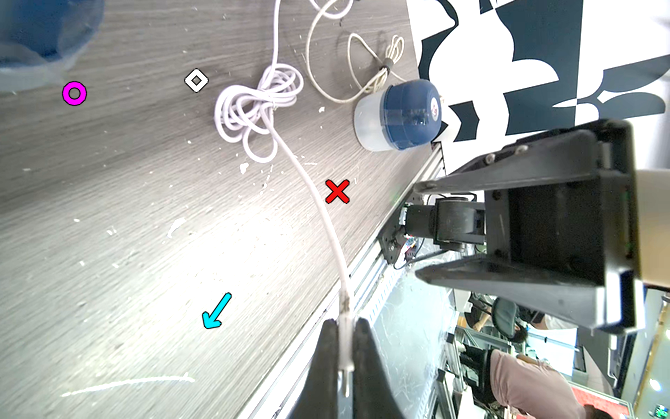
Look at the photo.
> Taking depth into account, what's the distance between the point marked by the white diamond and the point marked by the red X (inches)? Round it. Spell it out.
Eight inches.
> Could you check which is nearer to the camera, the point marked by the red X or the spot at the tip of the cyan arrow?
The spot at the tip of the cyan arrow.
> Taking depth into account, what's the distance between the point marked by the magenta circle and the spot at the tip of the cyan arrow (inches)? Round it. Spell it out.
Seven inches.
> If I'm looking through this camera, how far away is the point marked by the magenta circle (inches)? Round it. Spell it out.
Six inches.
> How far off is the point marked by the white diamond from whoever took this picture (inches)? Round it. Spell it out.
Eight inches.
